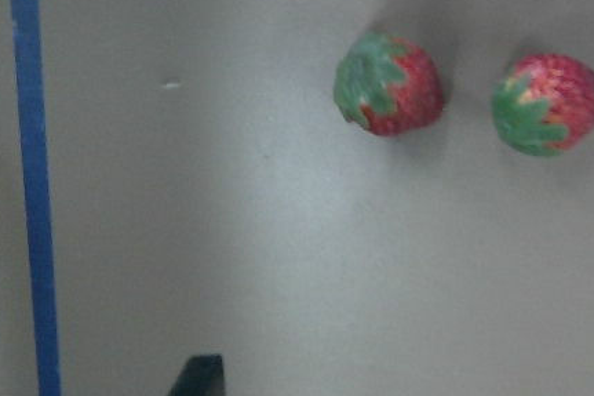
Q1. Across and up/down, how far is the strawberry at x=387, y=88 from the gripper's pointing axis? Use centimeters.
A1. left: 0.7 cm; up: 6.9 cm

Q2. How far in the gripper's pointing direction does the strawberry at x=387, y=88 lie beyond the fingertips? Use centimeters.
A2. 2.9 cm

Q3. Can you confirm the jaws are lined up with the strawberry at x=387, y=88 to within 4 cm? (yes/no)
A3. no

